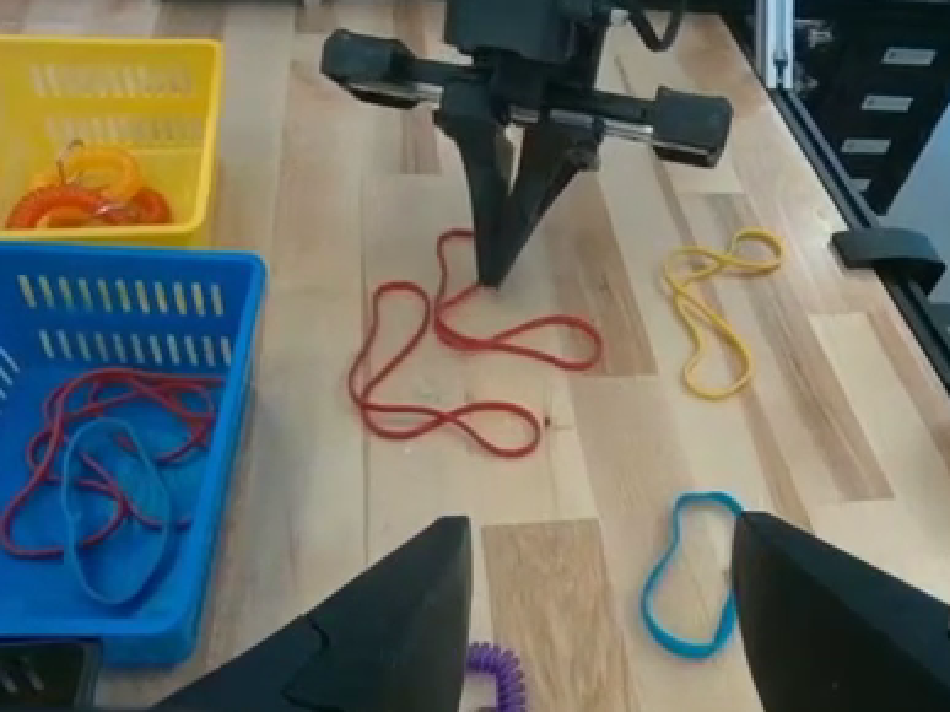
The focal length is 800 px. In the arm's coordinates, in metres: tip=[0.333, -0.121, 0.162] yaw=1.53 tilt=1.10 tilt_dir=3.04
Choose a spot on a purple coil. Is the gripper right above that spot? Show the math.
Purple coil: at (494, 661)
Where the gripper would land: below the picture
Offset right in the picture ~ -0.009 m
Offset up in the picture ~ 0.060 m
Picture right, in the arm's axes = (cos(yaw), sin(yaw)) = (cos(1.53), sin(1.53)) = (0.041, 0.999)
Picture up, in the arm's axes = (-sin(yaw), cos(yaw)) = (-0.999, 0.041)
Move = offset right * picture right + offset up * picture up = -0.009 * (0.041, 0.999) + 0.060 * (-0.999, 0.041) = (-0.060, -0.007) m
New position = tip + move = (0.333, -0.121) + (-0.060, -0.007) = (0.273, -0.128) m
Distance to move = sqrt((-0.060)**2 + (-0.007)**2) = 0.060 m
Lined up (within 0.02 m)? 0.060 >= 0.02, so no
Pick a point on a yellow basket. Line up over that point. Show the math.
Yellow basket: at (47, 92)
Where the gripper would land: below the picture
Offset right in the picture ~ -0.246 m
Offset up in the picture ~ 0.325 m
Picture right, in the arm's axes = (cos(yaw), sin(yaw)) = (cos(1.53), sin(1.53)) = (0.041, 0.999)
Picture up, in the arm's axes = (-sin(yaw), cos(yaw)) = (-0.999, 0.041)
Move = offset right * picture right + offset up * picture up = -0.246 * (0.041, 0.999) + 0.325 * (-0.999, 0.041) = (-0.335, -0.232) m
New position = tip + move = (0.333, -0.121) + (-0.335, -0.232) = (-0.002, -0.353) m
Distance to move = sqrt((-0.335)**2 + (-0.232)**2) = 0.407 m
Lined up before the move (within 0.02 m)? 0.407 >= 0.02, so no
